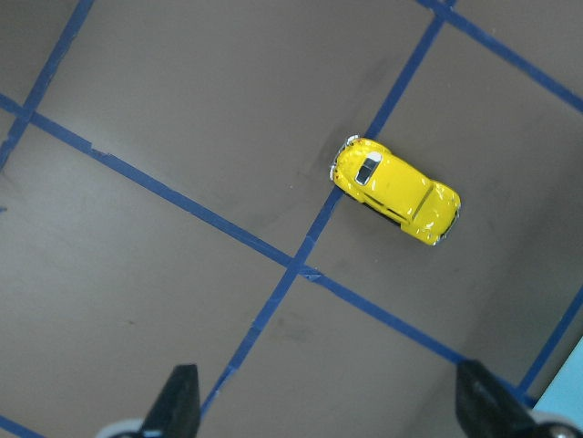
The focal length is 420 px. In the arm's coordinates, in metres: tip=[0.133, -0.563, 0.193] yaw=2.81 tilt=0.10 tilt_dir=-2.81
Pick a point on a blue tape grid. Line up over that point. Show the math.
Blue tape grid: pixel (25, 113)
Where the gripper would land: (289, 276)
Offset right in the picture ≈ -0.205 m
Offset up in the picture ≈ 0.138 m
Picture right, in the arm's axes = (cos(yaw), sin(yaw)) = (cos(2.81), sin(2.81)) = (-0.946, 0.326)
Picture up, in the arm's axes = (-sin(yaw), cos(yaw)) = (-0.326, -0.946)
Move = offset right × picture right + offset up × picture up = -0.205 × (-0.946, 0.326) + 0.138 × (-0.326, -0.946) = (0.149, -0.197) m
New position = tip + move = (0.133, -0.563) + (0.149, -0.197) = (0.282, -0.760) m
Distance to move = √(0.149² + (-0.197)²) = 0.247 m
Lined up before the move (within 0.02 m)? 0.247 ≥ 0.02, so no
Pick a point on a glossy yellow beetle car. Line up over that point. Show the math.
Glossy yellow beetle car: pixel (375, 177)
Where the gripper would land: (289, 276)
Offset right in the picture ≈ 0.065 m
Offset up in the picture ≈ 0.079 m
Picture right, in the arm's axes = (cos(yaw), sin(yaw)) = (cos(2.81), sin(2.81)) = (-0.946, 0.326)
Picture up, in the arm's axes = (-sin(yaw), cos(yaw)) = (-0.326, -0.946)
Move = offset right × picture right + offset up × picture up = 0.065 × (-0.946, 0.326) + 0.079 × (-0.326, -0.946) = (-0.087, -0.054) m
New position = tip + move = (0.133, -0.563) + (-0.087, -0.054) = (0.046, -0.617) m
Distance to move = √((-0.087)² + (-0.054)²) = 0.102 m
Lined up before the move (within 0.02 m)? 0.102 ≥ 0.02, so no
